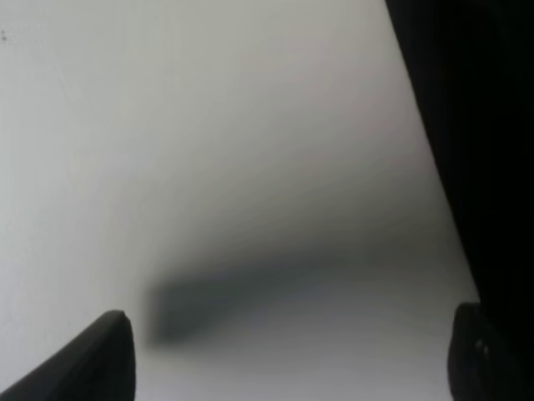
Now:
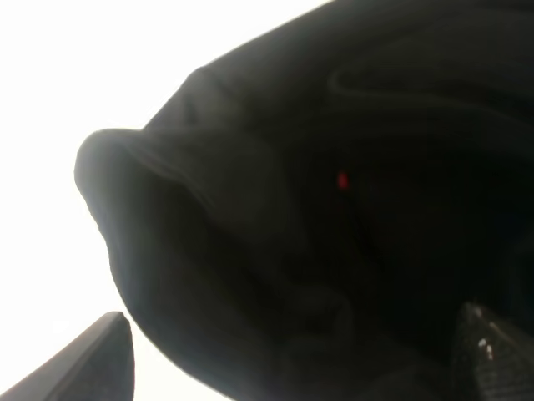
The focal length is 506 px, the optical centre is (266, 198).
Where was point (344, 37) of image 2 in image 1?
out of view
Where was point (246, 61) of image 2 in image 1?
out of view
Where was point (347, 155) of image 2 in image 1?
out of view
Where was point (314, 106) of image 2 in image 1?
out of view
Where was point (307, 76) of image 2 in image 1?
out of view
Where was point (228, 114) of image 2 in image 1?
out of view
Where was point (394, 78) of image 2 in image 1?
out of view
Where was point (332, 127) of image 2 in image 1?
out of view
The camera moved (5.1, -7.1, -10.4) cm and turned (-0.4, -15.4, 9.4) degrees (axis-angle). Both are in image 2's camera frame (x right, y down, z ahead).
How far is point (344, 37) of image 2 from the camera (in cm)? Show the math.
Same point in image 1: out of view, so can't triangulate
Depth by eye ≈ 19.1 cm
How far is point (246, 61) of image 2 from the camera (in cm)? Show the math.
Same point in image 1: out of view, so can't triangulate
Depth by eye ≈ 19.7 cm
